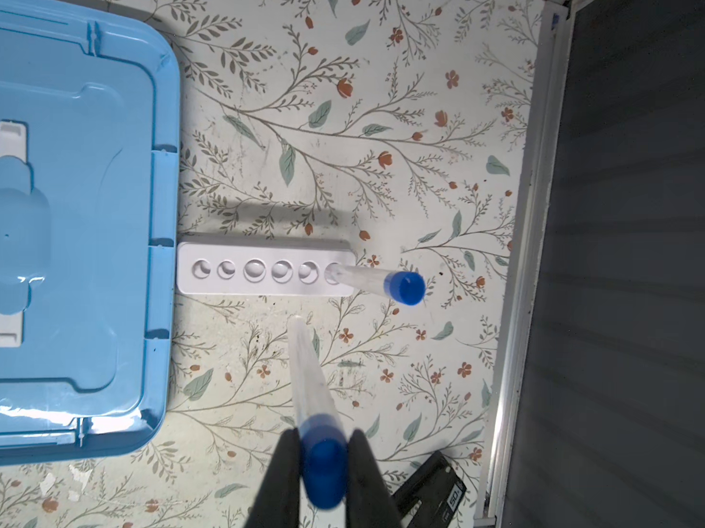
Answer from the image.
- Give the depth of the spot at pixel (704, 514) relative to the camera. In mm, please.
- around 283 millimetres
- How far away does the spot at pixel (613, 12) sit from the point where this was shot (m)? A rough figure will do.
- around 0.40 metres
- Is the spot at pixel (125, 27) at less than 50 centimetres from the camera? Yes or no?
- yes
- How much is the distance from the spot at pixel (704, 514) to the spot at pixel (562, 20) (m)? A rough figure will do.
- around 0.47 metres
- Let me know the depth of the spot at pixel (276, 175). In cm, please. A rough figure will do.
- around 30 centimetres
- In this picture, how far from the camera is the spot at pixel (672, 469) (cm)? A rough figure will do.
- around 30 centimetres
